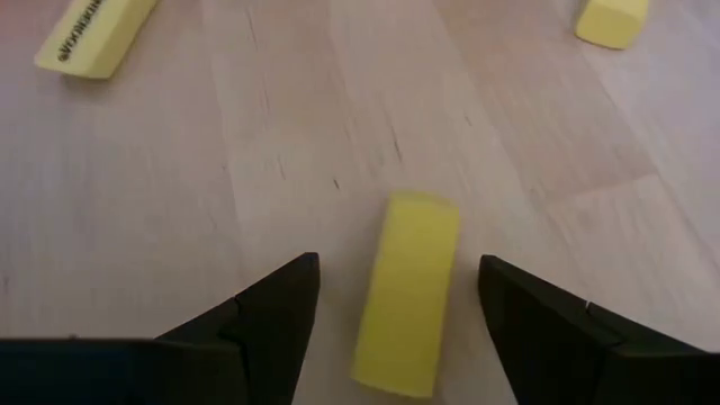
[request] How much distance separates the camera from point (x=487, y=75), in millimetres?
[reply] 139 mm
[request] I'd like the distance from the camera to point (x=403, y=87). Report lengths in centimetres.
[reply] 14 cm
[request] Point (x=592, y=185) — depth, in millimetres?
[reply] 122 mm
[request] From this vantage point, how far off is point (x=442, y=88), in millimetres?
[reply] 137 mm
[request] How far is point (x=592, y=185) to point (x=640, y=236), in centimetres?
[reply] 2 cm
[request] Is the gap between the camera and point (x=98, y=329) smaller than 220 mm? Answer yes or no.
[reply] yes
